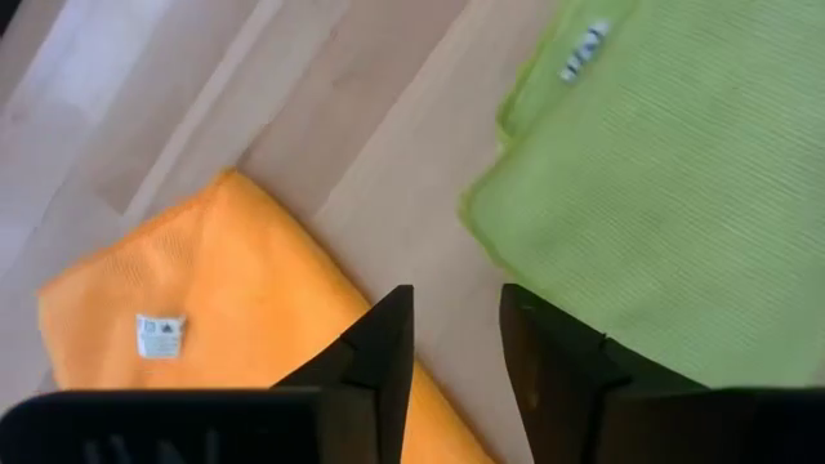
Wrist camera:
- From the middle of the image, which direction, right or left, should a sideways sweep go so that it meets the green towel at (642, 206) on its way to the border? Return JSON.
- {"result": "right"}
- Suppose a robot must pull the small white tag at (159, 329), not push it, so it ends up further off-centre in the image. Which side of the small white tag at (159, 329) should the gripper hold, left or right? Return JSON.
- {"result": "left"}
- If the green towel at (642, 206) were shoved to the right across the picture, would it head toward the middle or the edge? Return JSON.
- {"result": "the edge"}
